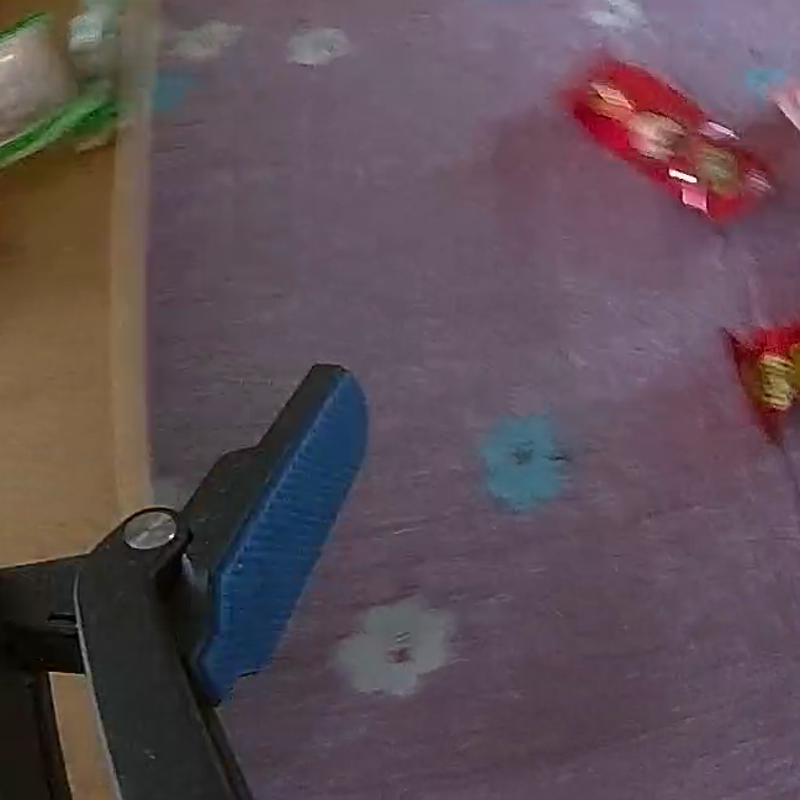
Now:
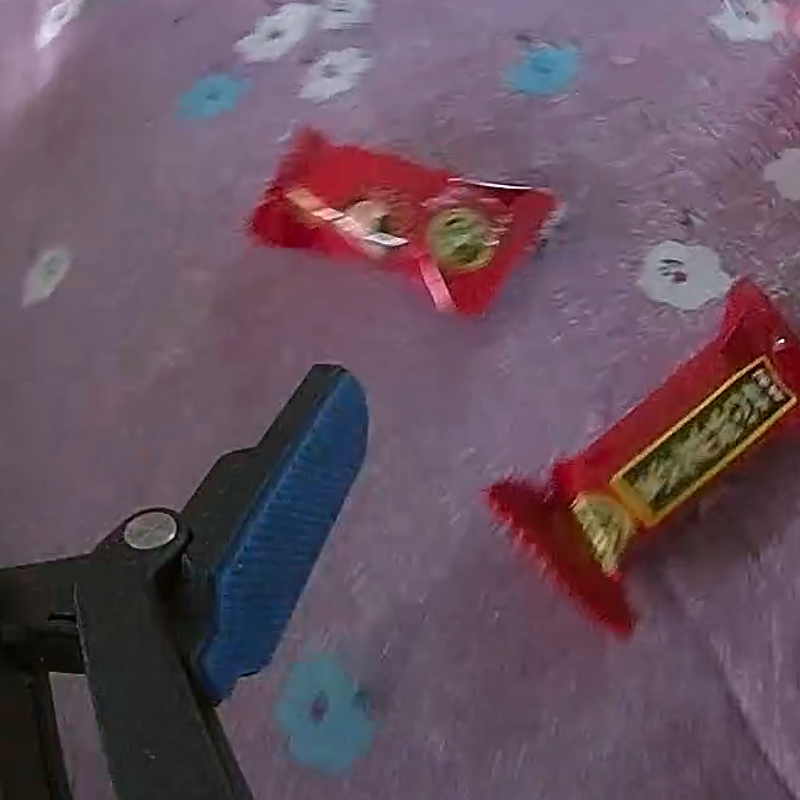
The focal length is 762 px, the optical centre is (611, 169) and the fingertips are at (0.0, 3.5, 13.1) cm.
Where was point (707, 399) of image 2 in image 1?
out of view
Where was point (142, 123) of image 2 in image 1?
out of view
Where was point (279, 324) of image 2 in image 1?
[549, 176]
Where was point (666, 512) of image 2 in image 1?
out of view
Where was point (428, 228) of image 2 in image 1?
[700, 154]
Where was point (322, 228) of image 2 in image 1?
[610, 119]
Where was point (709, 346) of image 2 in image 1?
out of view
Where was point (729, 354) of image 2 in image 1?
out of view
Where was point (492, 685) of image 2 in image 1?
[657, 472]
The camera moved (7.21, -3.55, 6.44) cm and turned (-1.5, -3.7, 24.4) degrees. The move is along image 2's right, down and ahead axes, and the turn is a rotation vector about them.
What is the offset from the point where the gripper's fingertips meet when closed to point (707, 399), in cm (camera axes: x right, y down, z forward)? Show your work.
Same point in image 1: out of view, so can't triangulate
Estimated depth ≈ 12.8 cm
Right of the camera ≈ 1.7 cm
Down from the camera ≈ 4.0 cm
Offset = (right, down, depth) - fingertips = (1.7, 4.0, 12.8) - (0.0, 3.5, 13.1) = (1.7, 0.5, -0.3) cm
Would the fingertips close on that exact spot? yes
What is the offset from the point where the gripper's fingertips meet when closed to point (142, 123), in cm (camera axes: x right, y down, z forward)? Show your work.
Same point in image 1: out of view, so can't triangulate
Estimated depth ≈ 20.4 cm
Right of the camera ≈ -14.6 cm
Down from the camera ≈ -1.4 cm
Offset = (right, down, depth) - fingertips = (-14.6, -1.4, 20.4) - (0.0, 3.5, 13.1) = (-14.6, -4.9, 7.3) cm
Would the fingertips close on that exact spot? no
